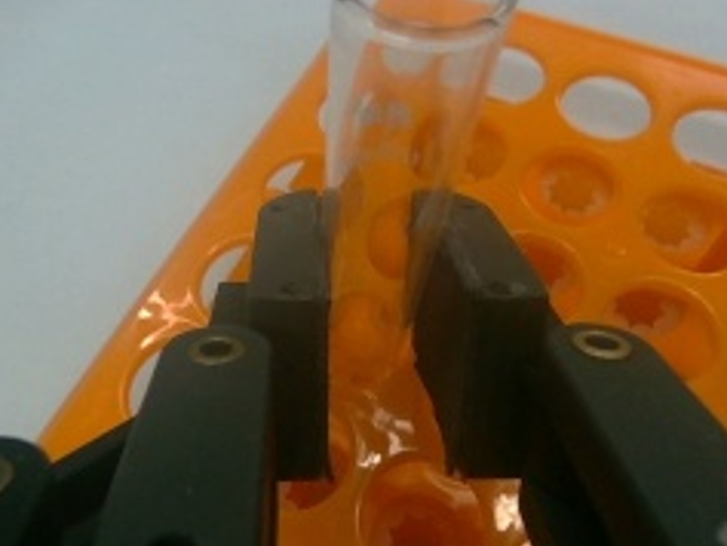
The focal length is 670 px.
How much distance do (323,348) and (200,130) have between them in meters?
0.143

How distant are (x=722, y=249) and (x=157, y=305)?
4.05 inches

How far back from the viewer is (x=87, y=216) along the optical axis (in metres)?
0.189

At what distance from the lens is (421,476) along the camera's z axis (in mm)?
104

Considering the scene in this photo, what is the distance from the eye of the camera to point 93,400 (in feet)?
0.366

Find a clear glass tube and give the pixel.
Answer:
[409, 84]

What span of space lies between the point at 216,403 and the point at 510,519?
0.057 metres

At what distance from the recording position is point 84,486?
6.6 centimetres

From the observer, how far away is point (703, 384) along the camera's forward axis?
11.0 cm

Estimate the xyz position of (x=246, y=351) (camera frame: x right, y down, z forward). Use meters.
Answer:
(-0.013, 0.009, 0.073)

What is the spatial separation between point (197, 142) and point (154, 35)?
53 mm

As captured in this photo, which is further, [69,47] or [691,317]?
[69,47]

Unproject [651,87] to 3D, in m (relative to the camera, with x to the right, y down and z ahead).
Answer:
(0.059, -0.039, 0.140)

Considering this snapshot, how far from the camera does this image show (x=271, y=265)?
85 millimetres

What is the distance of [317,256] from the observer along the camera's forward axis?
0.282 feet

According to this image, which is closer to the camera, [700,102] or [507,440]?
[507,440]

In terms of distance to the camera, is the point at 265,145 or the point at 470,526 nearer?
the point at 470,526

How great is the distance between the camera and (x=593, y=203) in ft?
0.424
